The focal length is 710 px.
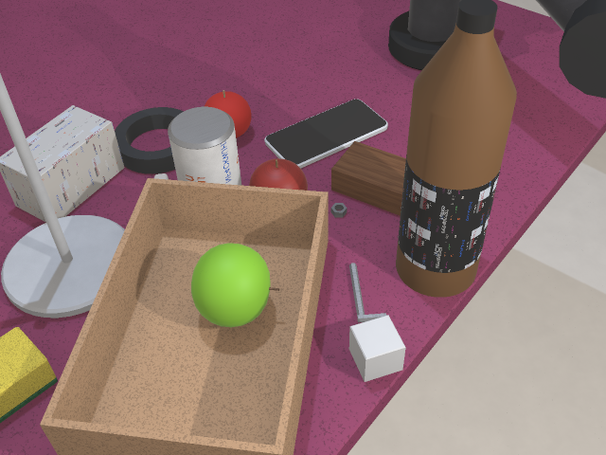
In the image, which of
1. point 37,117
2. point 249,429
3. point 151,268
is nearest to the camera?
point 249,429

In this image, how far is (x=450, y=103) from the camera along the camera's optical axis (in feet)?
1.918

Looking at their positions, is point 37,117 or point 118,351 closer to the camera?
point 118,351

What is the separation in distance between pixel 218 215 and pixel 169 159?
136 millimetres

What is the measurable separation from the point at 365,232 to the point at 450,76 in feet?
0.909

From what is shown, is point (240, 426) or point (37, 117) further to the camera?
point (37, 117)

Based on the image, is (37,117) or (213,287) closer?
(213,287)

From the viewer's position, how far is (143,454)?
591 millimetres

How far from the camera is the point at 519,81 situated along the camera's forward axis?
40.09 inches

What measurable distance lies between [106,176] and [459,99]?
0.485m

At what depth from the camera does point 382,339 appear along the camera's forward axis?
0.668 metres

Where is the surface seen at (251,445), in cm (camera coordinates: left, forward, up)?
(4.1, 56.1, -17.1)

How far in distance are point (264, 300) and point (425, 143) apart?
0.720 feet

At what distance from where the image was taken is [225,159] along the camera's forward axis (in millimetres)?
794

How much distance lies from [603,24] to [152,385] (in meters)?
0.557

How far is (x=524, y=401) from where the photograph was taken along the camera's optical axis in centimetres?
149.0

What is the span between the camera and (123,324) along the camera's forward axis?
72.9cm

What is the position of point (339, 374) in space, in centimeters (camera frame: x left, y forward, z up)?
(-3.5, 69.0, -14.3)

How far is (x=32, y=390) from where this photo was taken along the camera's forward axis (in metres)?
0.672

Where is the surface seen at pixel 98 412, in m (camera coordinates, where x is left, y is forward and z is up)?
(0.192, 0.665, -0.173)

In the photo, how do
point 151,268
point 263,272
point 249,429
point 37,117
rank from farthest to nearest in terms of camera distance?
point 37,117, point 151,268, point 263,272, point 249,429

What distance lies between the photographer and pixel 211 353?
0.708 m

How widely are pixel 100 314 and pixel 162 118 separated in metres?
0.364
